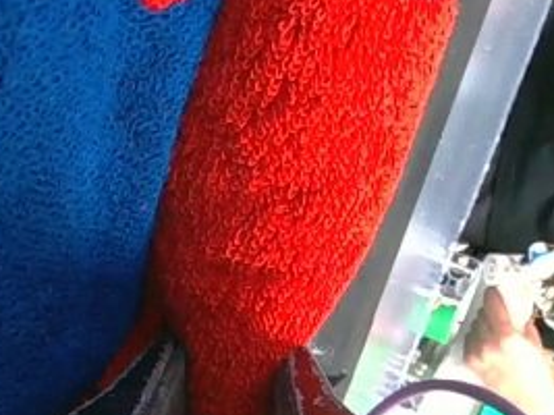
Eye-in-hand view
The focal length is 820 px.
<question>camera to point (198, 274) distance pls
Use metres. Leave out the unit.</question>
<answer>0.128</answer>
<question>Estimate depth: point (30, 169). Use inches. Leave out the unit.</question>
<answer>3.8</answer>
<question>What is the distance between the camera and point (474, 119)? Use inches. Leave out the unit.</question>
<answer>20.3</answer>
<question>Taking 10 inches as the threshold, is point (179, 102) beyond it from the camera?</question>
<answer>Nope.</answer>
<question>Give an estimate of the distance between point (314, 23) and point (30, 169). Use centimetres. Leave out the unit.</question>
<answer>4.4</answer>
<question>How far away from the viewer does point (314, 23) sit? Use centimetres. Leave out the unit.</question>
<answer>11.4</answer>
